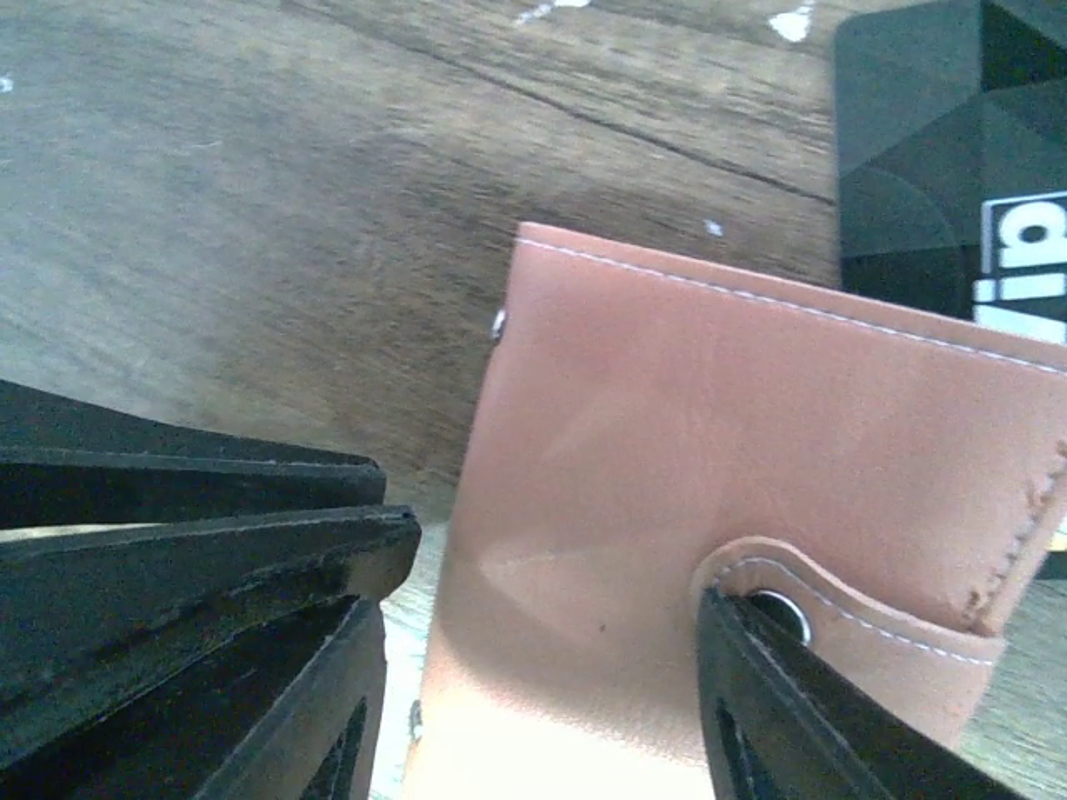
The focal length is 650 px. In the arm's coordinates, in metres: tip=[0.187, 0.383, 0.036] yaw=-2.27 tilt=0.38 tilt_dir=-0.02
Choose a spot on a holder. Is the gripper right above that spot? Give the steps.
Holder: at (701, 434)
Where the gripper would land: (548, 619)
Offset right in the image ≈ 0.021 m
Offset up in the image ≈ 0.031 m
Image right, in the arm's axes = (cos(yaw), sin(yaw)) = (cos(-2.27), sin(-2.27)) = (-0.644, -0.765)
Image up, in the arm's axes = (-sin(yaw), cos(yaw)) = (0.765, -0.644)
Move = offset right × image right + offset up × image up = 0.021 × (-0.644, -0.765) + 0.031 × (0.765, -0.644) = (0.010, -0.036) m
New position = tip + move = (0.187, 0.383) + (0.010, -0.036) = (0.197, 0.347) m
Length of the move = √(0.010² + (-0.036)²) = 0.037 m
Lined up (within 0.02 m)? 0.037 ≥ 0.02, so no
